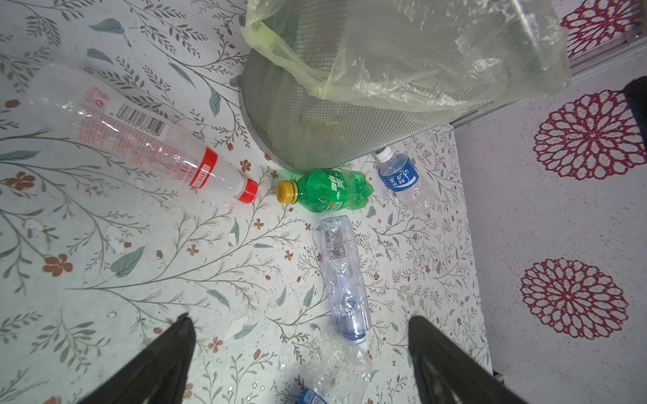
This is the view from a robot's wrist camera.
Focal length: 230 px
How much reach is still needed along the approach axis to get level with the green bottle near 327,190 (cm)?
23.0
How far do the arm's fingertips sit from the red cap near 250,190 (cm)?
21.3
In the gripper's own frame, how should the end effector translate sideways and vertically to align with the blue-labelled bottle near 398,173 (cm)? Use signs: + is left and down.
-17.9, 6.8
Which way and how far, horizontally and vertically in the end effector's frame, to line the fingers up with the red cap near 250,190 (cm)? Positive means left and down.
7.2, 3.0
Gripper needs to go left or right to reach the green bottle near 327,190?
right
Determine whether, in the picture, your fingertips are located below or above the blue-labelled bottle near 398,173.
below
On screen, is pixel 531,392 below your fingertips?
yes
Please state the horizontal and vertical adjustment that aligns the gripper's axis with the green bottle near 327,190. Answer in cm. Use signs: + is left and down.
-2.7, 4.5
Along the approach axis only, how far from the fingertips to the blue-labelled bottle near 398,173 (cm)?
35.6
